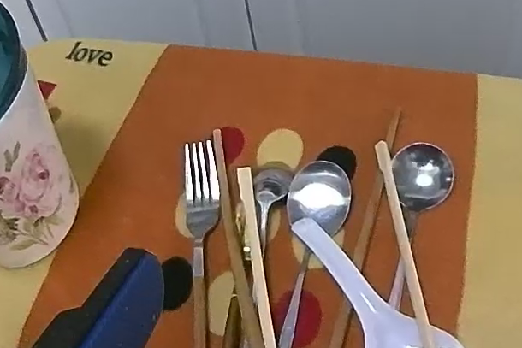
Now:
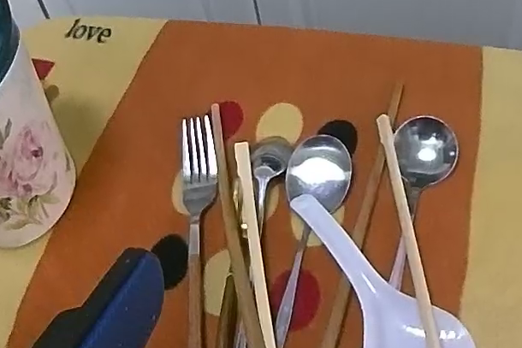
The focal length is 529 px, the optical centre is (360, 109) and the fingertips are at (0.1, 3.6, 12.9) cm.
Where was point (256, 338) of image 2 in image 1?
out of view
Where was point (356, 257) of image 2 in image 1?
[356, 279]
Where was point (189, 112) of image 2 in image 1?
[191, 137]
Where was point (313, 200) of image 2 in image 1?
[314, 224]
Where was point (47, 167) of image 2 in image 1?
[53, 189]
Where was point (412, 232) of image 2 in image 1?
[411, 255]
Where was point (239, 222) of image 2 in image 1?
[242, 244]
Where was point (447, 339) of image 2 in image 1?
out of view
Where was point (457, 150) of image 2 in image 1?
[453, 175]
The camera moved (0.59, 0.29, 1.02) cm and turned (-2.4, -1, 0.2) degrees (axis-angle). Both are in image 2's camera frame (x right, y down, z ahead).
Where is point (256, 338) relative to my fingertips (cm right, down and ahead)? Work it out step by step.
Same point in image 1: out of view, so can't triangulate
Depth by eye ≈ 24.2 cm
Right of the camera ≈ -5.2 cm
Down from the camera ≈ 11.4 cm
Offset = (right, down, depth) − fingertips = (-5.2, 11.4, 24.2) − (0.1, 3.6, 12.9) = (-5.3, 7.8, 11.3) cm
Would the fingertips close on that exact spot? no
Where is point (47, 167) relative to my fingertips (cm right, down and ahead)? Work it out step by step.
Same point in image 1: (53, 189)
Lens distortion: too large to triangulate
Depth by eye ≈ 28.0 cm
Right of the camera ≈ -19.0 cm
Down from the camera ≈ 3.5 cm
Offset = (right, down, depth) − fingertips = (-19.0, 3.5, 28.0) − (0.1, 3.6, 12.9) = (-19.1, -0.1, 15.1) cm
Would the fingertips close on that exact spot? no
